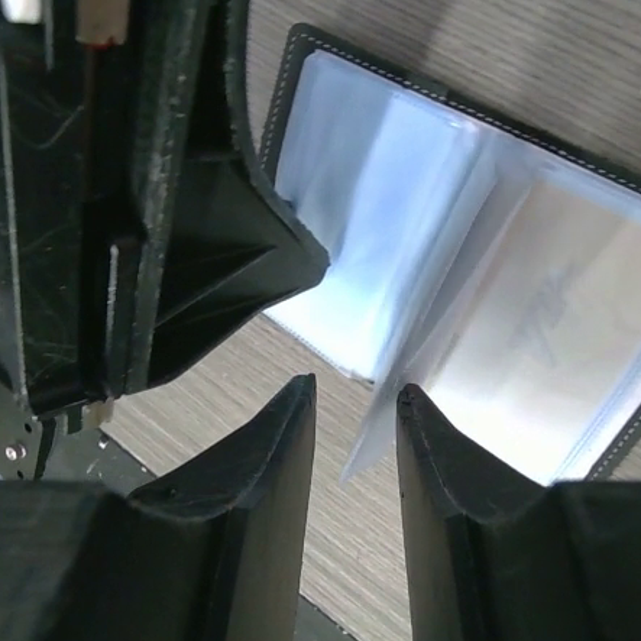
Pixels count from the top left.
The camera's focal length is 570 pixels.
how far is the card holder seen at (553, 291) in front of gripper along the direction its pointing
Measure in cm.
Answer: approx. 3.3 cm
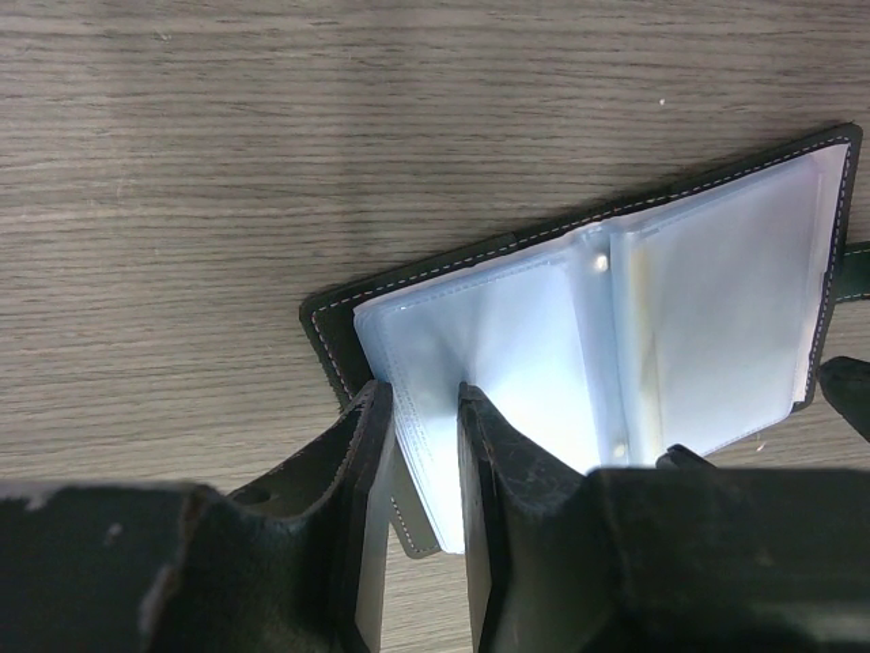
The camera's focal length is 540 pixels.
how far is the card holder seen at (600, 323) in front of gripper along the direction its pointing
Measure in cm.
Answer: approx. 1.6 cm
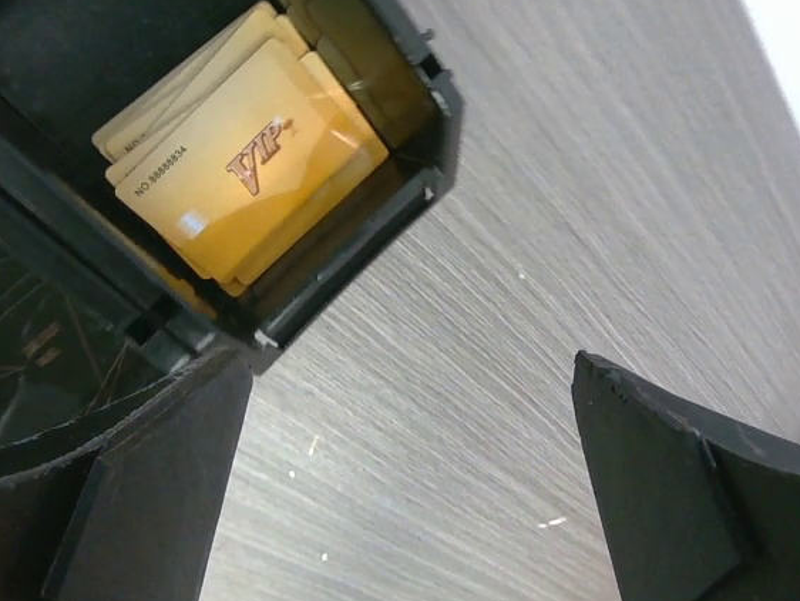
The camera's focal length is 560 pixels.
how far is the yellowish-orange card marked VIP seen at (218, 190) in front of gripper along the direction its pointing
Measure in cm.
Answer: approx. 8.9 cm
